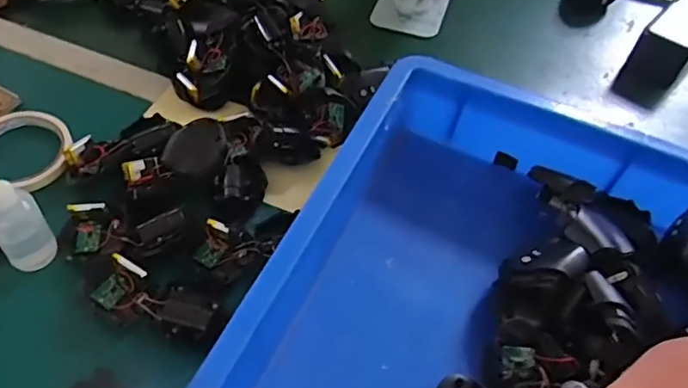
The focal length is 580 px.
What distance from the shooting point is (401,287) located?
0.471m

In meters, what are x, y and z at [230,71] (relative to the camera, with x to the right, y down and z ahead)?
(-0.115, -0.123, 0.565)

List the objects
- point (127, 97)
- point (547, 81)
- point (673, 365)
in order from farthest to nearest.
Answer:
point (547, 81)
point (127, 97)
point (673, 365)

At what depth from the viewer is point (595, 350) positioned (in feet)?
1.350

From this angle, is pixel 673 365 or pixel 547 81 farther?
pixel 547 81

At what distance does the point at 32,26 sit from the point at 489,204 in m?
0.546

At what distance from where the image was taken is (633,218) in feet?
1.664

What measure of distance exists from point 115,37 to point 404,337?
46.2 cm

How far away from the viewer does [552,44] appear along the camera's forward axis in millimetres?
721

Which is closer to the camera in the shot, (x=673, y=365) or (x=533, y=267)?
(x=673, y=365)

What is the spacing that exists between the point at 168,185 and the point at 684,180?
1.355ft

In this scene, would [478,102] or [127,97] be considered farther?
[127,97]

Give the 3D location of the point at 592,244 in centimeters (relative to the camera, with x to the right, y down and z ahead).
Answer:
(18.0, 3.6, 45.1)

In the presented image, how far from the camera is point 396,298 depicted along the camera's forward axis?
465mm

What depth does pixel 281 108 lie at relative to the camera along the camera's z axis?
55.4 centimetres

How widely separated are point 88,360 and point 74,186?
0.156 metres

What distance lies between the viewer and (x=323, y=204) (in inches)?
16.74

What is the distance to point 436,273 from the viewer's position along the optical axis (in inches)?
19.09

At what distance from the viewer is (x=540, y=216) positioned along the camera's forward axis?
0.515m

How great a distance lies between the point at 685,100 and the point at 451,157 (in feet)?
0.986

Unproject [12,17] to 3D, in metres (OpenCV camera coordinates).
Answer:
(-0.395, -0.210, 0.641)

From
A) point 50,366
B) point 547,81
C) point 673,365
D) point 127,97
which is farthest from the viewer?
point 547,81

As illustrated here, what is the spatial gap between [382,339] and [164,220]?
194mm
